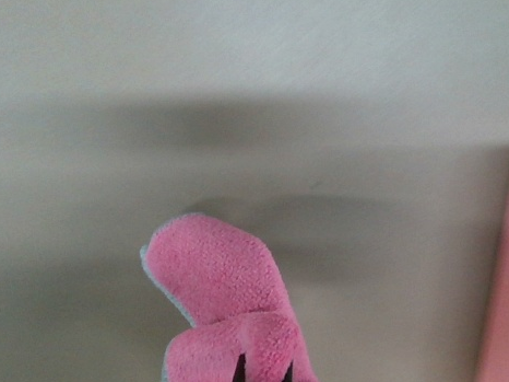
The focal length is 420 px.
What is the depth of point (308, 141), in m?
0.27
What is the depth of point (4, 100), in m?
0.25
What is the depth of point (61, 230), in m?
0.28
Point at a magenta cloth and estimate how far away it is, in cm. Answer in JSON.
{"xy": [212, 268], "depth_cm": 17.4}
